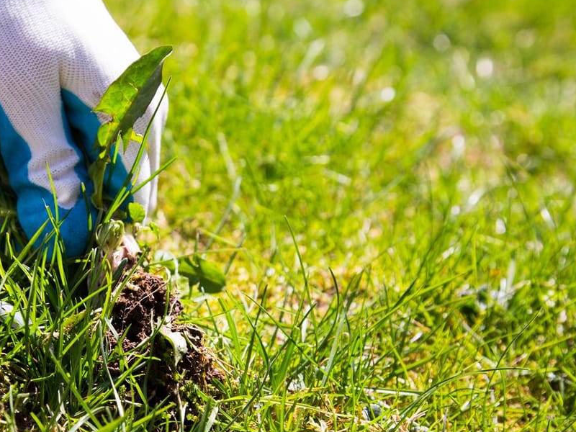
Query: Would the clump of soil go between two walls 8 centimeters apart? (Y/N)
Result: Y
